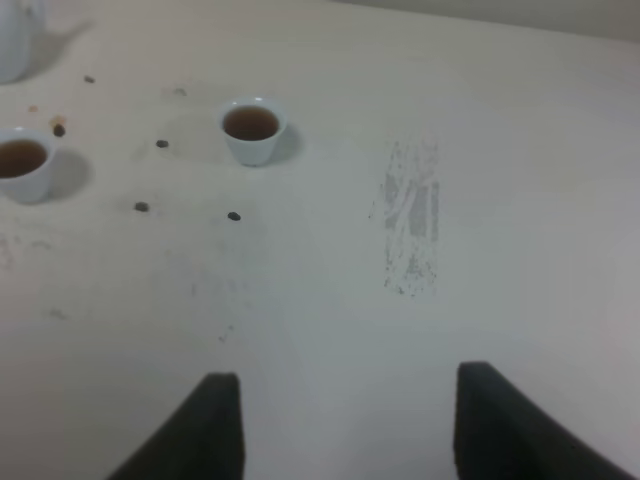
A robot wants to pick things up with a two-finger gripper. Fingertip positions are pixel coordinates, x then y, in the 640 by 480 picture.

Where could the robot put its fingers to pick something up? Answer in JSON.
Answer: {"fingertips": [[206, 149], [301, 144]]}

